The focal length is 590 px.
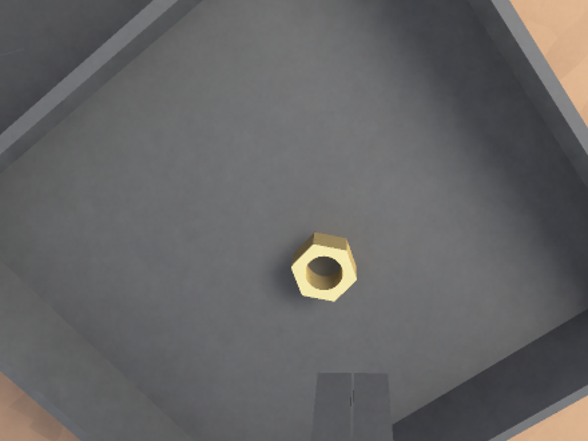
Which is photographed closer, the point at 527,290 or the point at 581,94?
the point at 581,94

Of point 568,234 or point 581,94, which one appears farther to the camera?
point 568,234

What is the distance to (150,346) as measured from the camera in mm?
297

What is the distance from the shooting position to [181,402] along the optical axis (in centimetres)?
30.9

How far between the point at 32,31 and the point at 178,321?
0.142 m

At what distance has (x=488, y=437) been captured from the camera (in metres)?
0.253

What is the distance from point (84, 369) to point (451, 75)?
213 mm

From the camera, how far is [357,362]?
292mm

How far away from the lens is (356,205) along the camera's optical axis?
0.856 feet

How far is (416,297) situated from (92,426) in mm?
156

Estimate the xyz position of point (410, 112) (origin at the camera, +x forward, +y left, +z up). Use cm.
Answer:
(24.4, -4.9, 4.5)

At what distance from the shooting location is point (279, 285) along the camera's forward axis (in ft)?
0.915

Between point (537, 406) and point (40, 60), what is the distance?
10.07 inches

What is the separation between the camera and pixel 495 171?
0.250 metres

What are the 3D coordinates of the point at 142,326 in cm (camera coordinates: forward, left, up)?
(29.3, 7.3, -5.1)

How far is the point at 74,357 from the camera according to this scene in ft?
0.936
